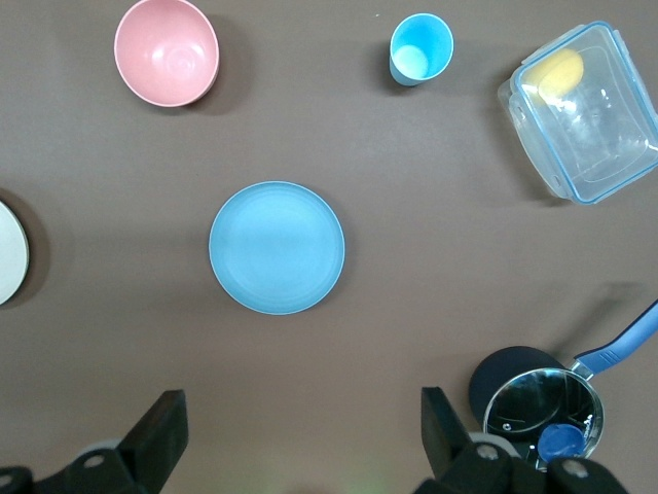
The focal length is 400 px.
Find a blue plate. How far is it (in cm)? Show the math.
Location: (278, 241)
Opposite edges: (209, 248), (343, 248)
Size in pixels = 343 - 209 = 134 px
Physical size ≈ 20.0 cm
Depth = focal length * physical size / size in pixels = 400 * 20.0 / 134 = 59.7 cm
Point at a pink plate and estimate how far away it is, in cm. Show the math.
Location: (166, 41)
Opposite edges: (114, 53), (218, 53)
Size in pixels = 218 - 114 = 104 px
Physical size ≈ 13.3 cm
Depth = focal length * physical size / size in pixels = 400 * 13.3 / 104 = 51.2 cm
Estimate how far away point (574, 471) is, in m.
0.093
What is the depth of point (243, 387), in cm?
64.1
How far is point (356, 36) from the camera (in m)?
0.549
